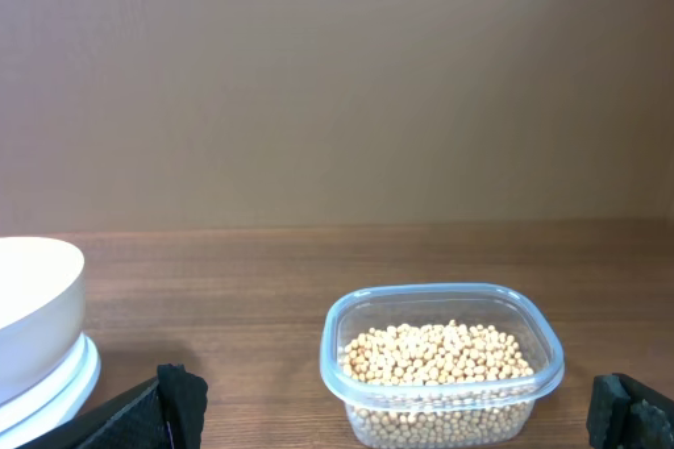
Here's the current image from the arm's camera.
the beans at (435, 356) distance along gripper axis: 178mm
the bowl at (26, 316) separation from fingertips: 278mm
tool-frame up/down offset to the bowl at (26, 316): Down 80mm
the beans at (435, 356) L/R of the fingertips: Right
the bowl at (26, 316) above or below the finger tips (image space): Above
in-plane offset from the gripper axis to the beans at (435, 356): Right 27mm / down 140mm
